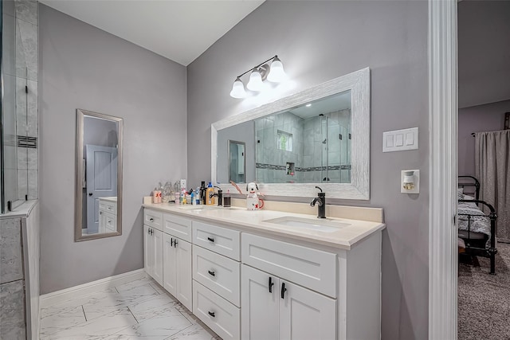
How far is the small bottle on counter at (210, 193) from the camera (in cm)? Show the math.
Edge pixels: (210, 181), (210, 205)
Actual size: about 25.5 cm
Apparent size = 205 - 181 = 24 px
Focal length: about 220 px
Distance from the camera = focal length * actual size / apparent size = 220 * 25.5 / 24 = 233.8 cm
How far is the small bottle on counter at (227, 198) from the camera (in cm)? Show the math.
Edge pixels: (228, 189), (227, 207)
Actual size: about 17.6 cm
Apparent size = sqrt((228 - 227)^2 + (207 - 189)^2) = 18 px
Distance from the camera = focal length * actual size / apparent size = 220 * 17.6 / 18 = 215.1 cm
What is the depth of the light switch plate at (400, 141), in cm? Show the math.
Edge pixels: (382, 141), (418, 138)
Actual size: about 19.8 cm
Apparent size = sqrt((418 - 382)^2 + (141 - 138)^2) = 36 px
Distance from the camera = focal length * actual size / apparent size = 220 * 19.8 / 36 = 121.0 cm
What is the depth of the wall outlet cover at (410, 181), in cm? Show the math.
Edge pixels: (410, 169), (410, 193)
Actual size: about 12.7 cm
Apparent size = 193 - 169 = 24 px
Distance from the camera = focal length * actual size / apparent size = 220 * 12.7 / 24 = 116.4 cm
